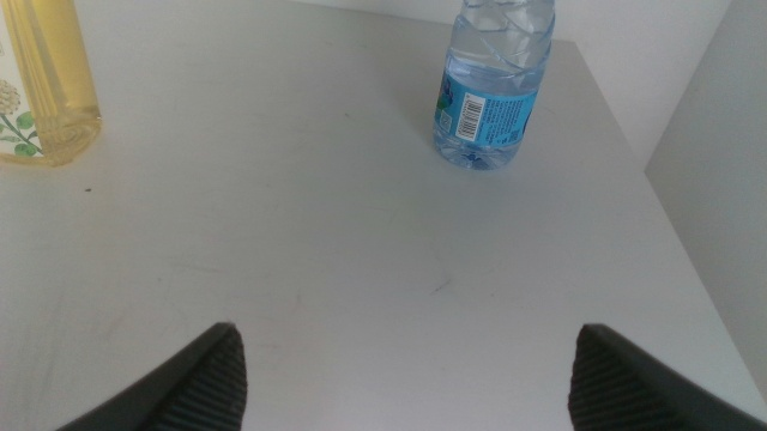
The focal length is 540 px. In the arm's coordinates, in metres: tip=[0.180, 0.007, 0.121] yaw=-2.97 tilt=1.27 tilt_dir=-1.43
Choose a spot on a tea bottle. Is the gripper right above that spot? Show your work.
Tea bottle: pixel (43, 83)
Going straight down, the gripper lands: below the picture
Offset right in the picture: about -0.199 m
Offset up in the picture: about 0.218 m
Picture right, in the arm's axes = (cos(yaw), sin(yaw)) = (cos(-2.97), sin(-2.97)) = (-0.985, -0.171)
Picture up, in the arm's axes = (-sin(yaw), cos(yaw)) = (0.171, -0.985)
Move = offset right * picture right + offset up * picture up = -0.199 * (-0.985, -0.171) + 0.218 * (0.171, -0.985) = (0.233, -0.181) m
Goal = tip + move = (0.180, 0.007) + (0.233, -0.181) = (0.413, -0.174) m
Distance to move = sqrt(0.233^2 + (-0.181)^2) = 0.295 m
Lined up (within 0.02 m)? 0.295 >= 0.02, so no
